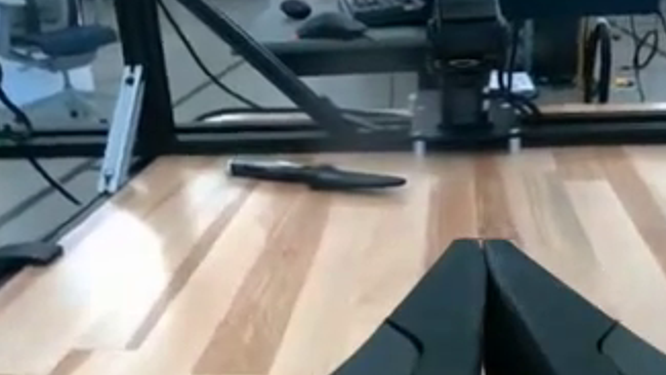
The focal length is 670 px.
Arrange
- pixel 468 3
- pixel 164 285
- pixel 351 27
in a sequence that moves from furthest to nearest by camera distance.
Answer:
pixel 351 27 → pixel 468 3 → pixel 164 285

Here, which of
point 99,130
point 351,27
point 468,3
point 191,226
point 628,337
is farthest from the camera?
point 351,27

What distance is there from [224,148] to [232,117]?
9.0 centimetres

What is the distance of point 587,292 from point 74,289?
0.371 m

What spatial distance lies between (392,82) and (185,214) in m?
0.521

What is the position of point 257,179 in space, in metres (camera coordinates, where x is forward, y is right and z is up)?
(0.715, -0.076, 0.009)

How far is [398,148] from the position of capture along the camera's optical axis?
2.507 feet

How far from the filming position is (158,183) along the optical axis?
72.4 centimetres

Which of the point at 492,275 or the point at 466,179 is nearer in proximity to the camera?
the point at 492,275

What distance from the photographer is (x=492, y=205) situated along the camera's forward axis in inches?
23.62

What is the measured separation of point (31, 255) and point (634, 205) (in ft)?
1.659

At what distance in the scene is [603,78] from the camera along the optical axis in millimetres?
1453

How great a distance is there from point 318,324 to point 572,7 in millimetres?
858

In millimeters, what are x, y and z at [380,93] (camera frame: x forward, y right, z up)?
(1056, 77, 150)

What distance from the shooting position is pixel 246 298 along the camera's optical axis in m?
0.490

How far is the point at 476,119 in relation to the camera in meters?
0.745

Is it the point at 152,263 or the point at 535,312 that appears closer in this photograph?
the point at 535,312

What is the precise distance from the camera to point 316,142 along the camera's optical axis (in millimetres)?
783

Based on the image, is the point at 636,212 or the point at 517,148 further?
the point at 517,148

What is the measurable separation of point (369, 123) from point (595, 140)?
26.0 centimetres

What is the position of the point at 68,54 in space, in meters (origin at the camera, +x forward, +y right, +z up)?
(3.619, -1.344, 0.692)

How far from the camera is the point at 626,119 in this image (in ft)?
2.496

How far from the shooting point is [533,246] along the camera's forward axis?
1.695 ft
